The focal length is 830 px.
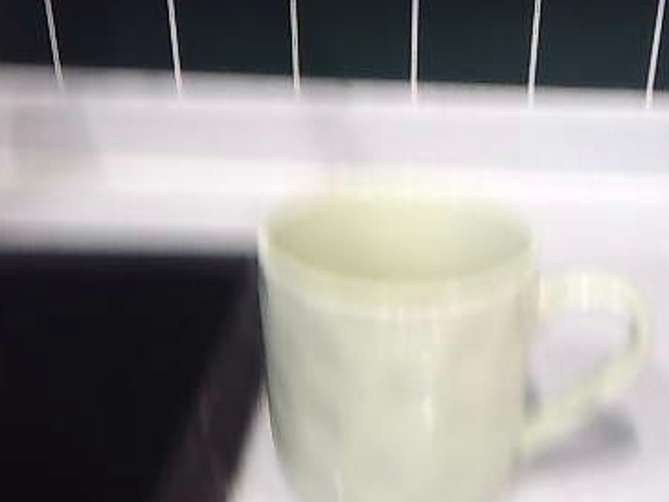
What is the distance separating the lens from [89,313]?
1.354 feet

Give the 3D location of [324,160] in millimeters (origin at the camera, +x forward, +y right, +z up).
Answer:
(560, -7, 60)

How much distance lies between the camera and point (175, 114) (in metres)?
0.558

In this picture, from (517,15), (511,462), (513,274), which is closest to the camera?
(513,274)

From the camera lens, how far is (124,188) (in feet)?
1.762

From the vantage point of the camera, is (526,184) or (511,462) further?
(526,184)

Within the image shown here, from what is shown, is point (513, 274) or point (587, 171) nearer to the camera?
point (513, 274)

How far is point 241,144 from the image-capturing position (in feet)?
1.843

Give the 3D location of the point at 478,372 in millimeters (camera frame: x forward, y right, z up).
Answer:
(252, 44, -37)

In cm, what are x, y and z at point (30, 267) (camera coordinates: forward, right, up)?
(45.4, -15.7, -0.8)

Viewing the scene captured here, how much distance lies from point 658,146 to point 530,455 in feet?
0.992

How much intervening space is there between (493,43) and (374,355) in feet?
1.119

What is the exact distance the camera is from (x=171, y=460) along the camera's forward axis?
0.310 m

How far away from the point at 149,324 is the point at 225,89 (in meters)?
0.211

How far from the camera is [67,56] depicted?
1.847 ft

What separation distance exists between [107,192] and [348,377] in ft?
1.065

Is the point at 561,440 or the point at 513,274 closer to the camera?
the point at 513,274

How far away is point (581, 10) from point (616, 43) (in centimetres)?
3.2

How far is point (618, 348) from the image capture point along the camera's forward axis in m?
0.365

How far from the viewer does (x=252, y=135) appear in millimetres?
558

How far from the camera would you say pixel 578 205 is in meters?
0.510

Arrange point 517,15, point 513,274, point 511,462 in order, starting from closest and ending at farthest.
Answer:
point 513,274
point 511,462
point 517,15

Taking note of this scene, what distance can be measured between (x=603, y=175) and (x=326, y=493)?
0.345 meters
